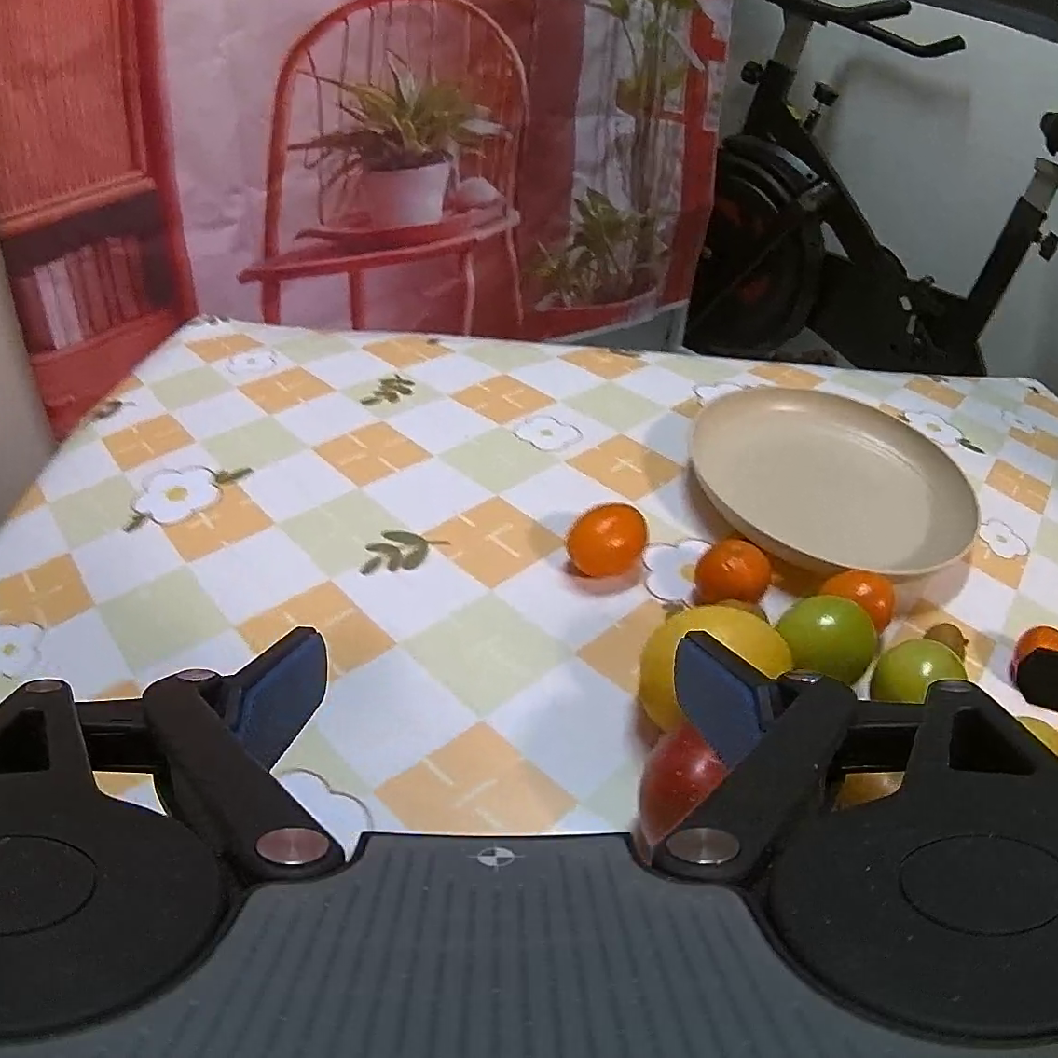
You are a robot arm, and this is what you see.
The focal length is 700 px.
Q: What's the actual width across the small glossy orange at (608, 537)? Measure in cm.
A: 4.2
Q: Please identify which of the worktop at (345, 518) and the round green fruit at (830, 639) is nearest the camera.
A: round green fruit
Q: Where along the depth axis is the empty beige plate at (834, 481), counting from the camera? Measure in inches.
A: 16.5
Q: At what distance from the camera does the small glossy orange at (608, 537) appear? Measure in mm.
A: 337
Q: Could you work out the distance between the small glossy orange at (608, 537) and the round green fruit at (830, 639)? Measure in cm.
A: 11.9
